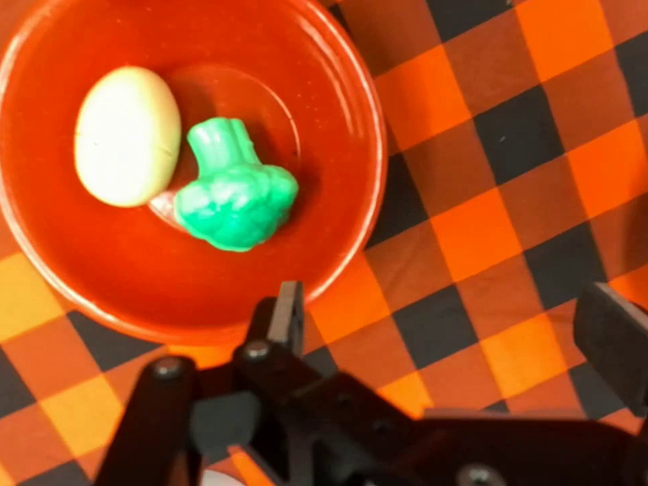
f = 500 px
From this vantage point, how far off is the checked cloth at (x=451, y=316) in m? 0.282 m
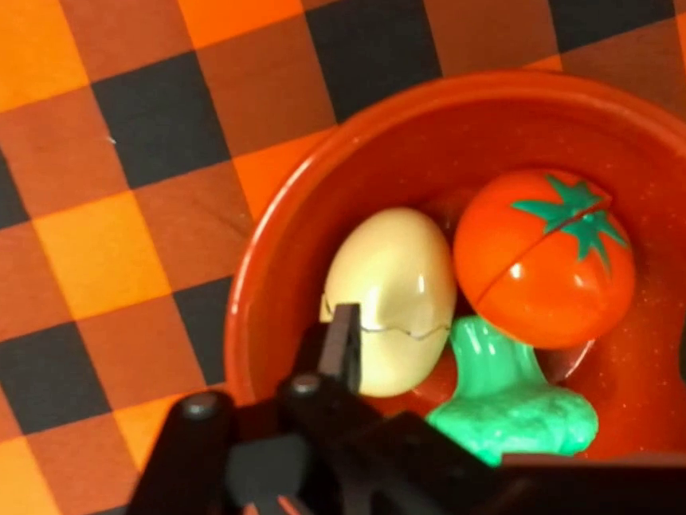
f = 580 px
From this vantage point, how far off is the cream egg at (x=403, y=273) in m? 0.183 m
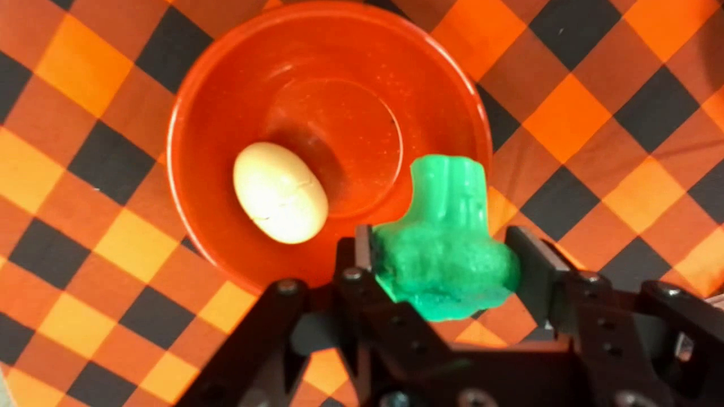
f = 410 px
From this vantage point, how far off is the orange bowl at (x=339, y=113) in m? 0.253 m
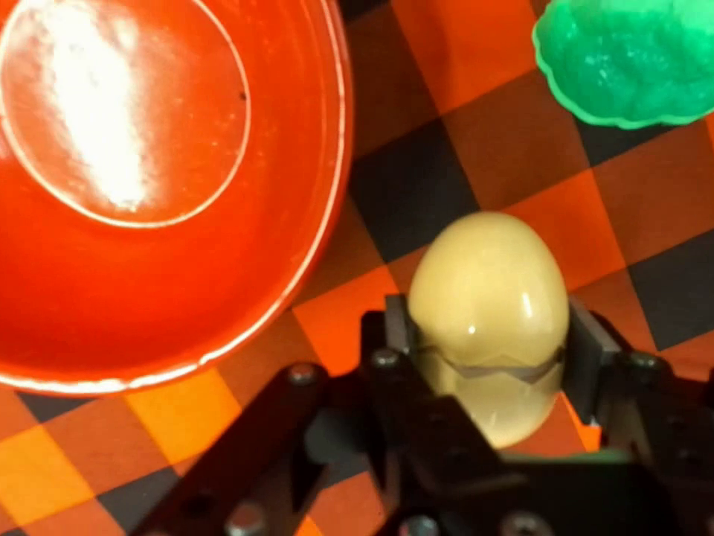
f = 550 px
From this vantage point, how far off is the spot at pixel (x=42, y=188) in m? 0.201 m
